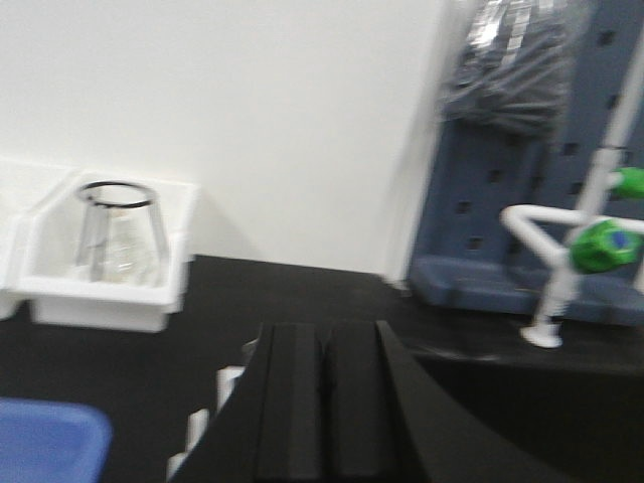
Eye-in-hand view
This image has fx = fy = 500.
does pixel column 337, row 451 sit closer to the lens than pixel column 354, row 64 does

yes

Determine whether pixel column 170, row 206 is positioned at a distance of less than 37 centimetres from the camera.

no

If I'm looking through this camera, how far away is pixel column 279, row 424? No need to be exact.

8 centimetres

